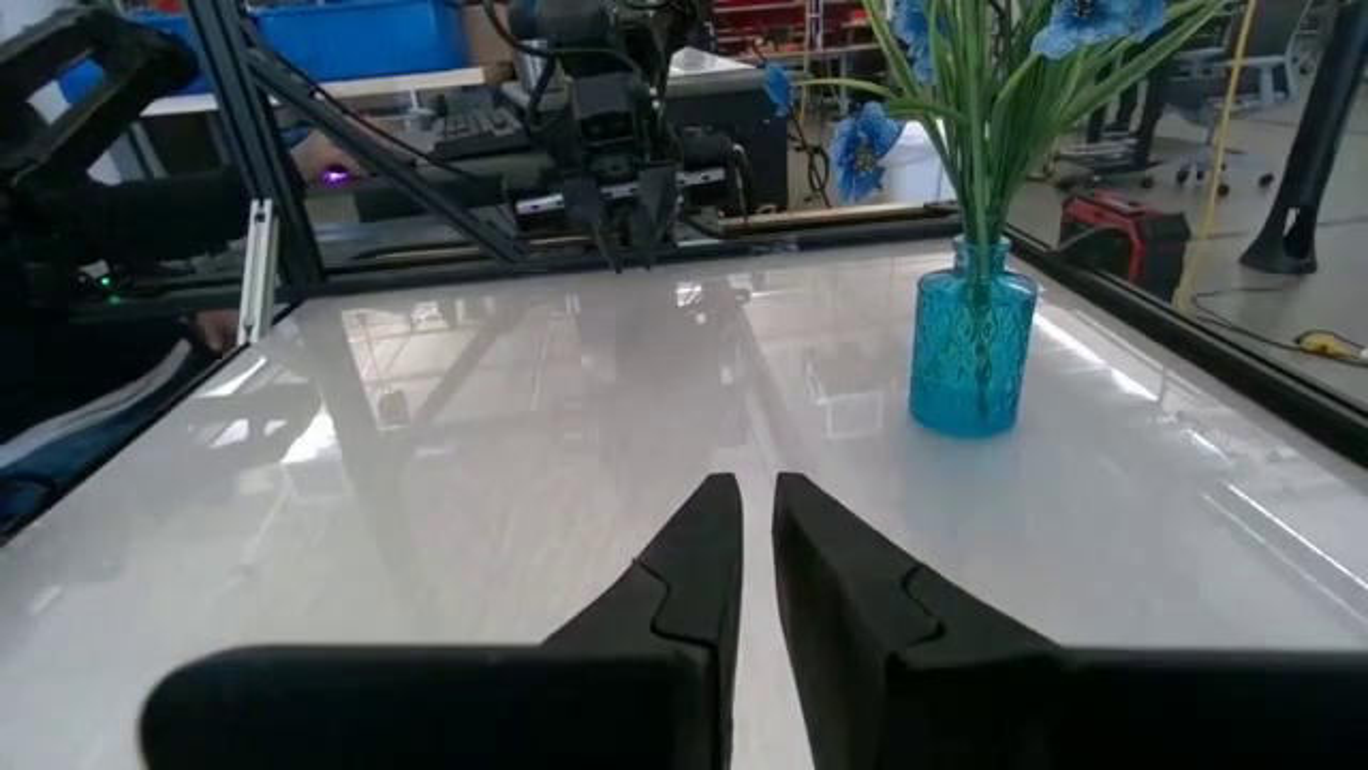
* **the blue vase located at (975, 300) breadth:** 0.060 m.
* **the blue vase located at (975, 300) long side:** 0.107 m.
